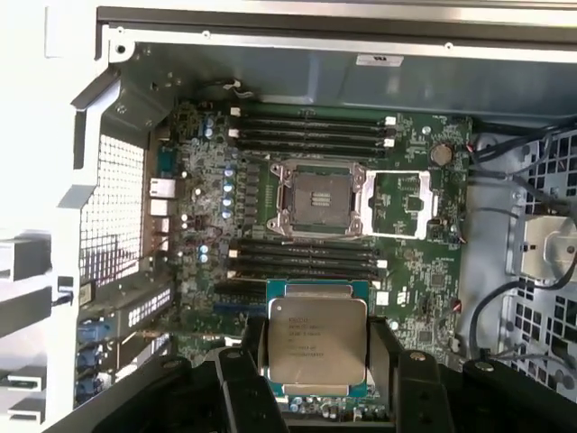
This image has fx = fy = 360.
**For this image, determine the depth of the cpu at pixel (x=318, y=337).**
Approximately 15.7 cm.

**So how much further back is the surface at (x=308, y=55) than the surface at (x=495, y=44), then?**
Approximately 3.5 cm.

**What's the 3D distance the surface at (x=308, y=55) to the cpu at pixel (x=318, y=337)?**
Approximately 17.8 cm.

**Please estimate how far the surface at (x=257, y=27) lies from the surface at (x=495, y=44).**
Approximately 13.5 cm.

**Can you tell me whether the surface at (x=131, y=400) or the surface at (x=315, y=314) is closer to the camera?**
The surface at (x=131, y=400).

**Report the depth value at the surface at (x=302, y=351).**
Approximately 15.7 cm.

